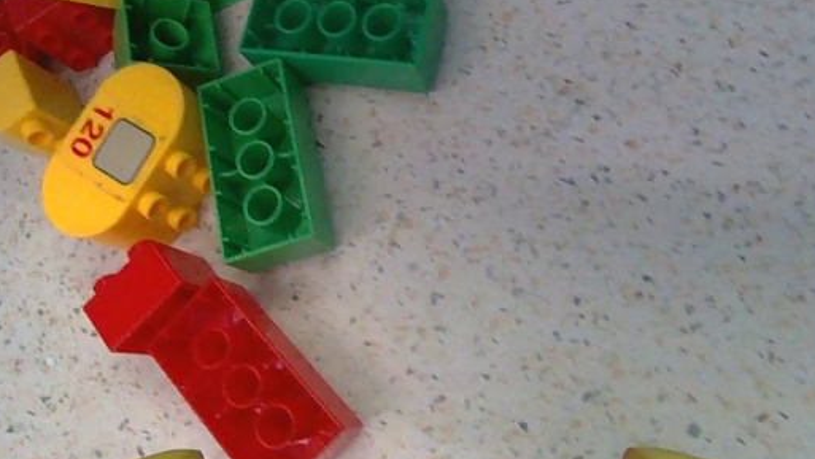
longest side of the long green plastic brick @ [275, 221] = 6.6 cm
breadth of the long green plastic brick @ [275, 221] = 3.6 cm
